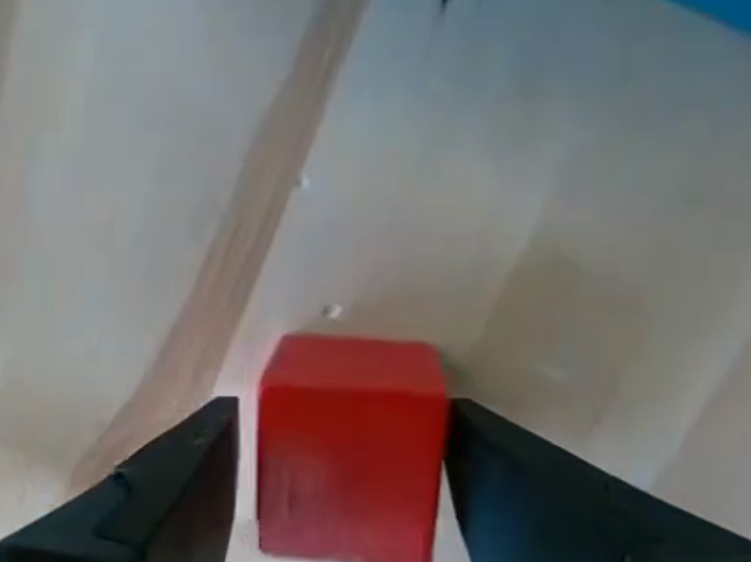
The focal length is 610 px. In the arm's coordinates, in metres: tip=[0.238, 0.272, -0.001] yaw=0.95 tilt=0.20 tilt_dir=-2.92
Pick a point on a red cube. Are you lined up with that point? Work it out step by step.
Red cube: at (351, 447)
Where the gripper would land: (352, 428)
Error right in the picture ≈ 0.001 m
Error up in the picture ≈ 0.003 m
Picture right, in the arm's axes = (cos(yaw), sin(yaw)) = (cos(0.95), sin(0.95)) = (0.582, 0.813)
Picture up, in the arm's axes = (-sin(yaw), cos(yaw)) = (-0.813, 0.582)
Move = error right × picture right + error up × picture up = 0.001 × (0.582, 0.813) + 0.003 × (-0.813, 0.582) = (-0.002, 0.003) m
New position = tip + move = (0.238, 0.272) + (-0.002, 0.003) = (0.236, 0.275) m
Distance to move = √((-0.002)² + 0.003²) = 0.004 m
Lined up (within 0.02 m)? 0.004 < 0.02, so yes
